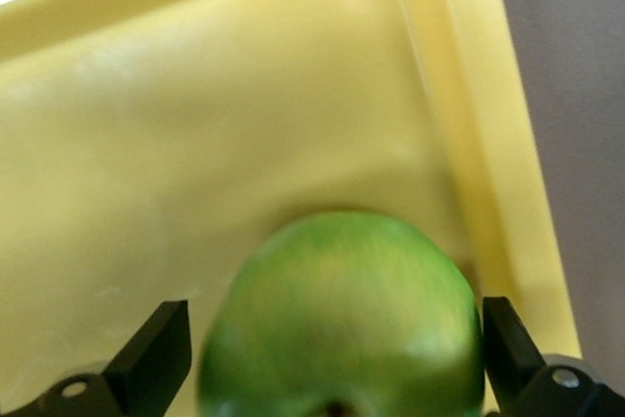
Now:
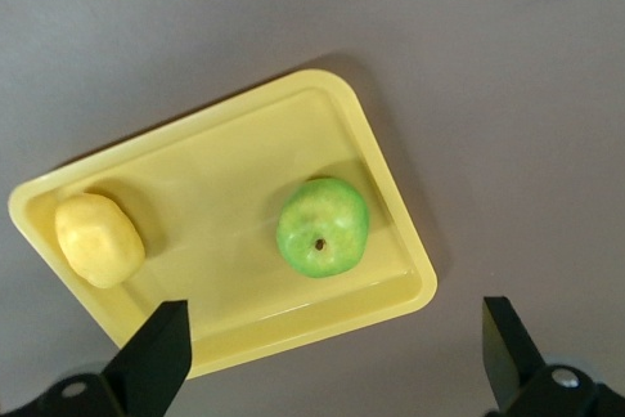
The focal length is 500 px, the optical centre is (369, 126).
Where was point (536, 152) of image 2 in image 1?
out of view
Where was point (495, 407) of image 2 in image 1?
on the gripper
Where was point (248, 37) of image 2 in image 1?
out of view
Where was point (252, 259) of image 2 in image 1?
hidden
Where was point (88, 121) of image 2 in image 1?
out of view
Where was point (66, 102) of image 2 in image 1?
out of view
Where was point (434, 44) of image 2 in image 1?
out of view
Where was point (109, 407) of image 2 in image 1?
on the gripper
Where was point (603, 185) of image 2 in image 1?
out of view
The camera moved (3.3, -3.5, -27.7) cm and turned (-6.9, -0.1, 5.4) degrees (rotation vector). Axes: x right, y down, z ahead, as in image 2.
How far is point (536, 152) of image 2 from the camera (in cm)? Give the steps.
Same point in image 1: out of view, so can't triangulate
Depth by eye ≈ 44.5 cm
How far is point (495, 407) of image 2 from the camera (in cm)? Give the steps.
Same point in image 1: it moves with the camera, so can't triangulate
Depth by eye ≈ 58.5 cm
